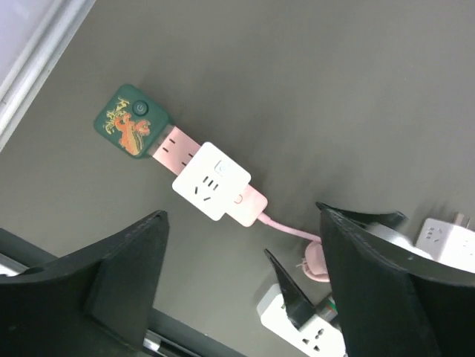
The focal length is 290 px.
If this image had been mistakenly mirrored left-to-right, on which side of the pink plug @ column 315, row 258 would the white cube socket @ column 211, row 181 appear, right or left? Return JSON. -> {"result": "right"}
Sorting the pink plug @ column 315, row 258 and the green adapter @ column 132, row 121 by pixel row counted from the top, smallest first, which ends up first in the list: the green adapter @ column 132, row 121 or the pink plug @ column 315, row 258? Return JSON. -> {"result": "the green adapter"}
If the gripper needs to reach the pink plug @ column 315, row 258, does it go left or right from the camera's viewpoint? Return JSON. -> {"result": "right"}
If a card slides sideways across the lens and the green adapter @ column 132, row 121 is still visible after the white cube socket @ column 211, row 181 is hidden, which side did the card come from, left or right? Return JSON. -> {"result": "right"}
